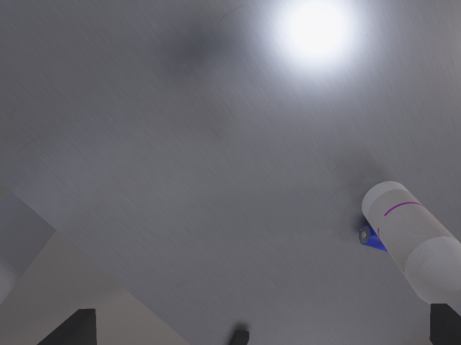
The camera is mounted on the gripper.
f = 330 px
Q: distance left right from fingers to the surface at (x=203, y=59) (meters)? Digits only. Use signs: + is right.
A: -0.049
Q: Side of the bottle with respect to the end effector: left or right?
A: right
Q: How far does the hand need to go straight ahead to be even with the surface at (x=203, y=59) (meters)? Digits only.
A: 0.146
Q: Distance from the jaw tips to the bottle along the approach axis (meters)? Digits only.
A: 0.115
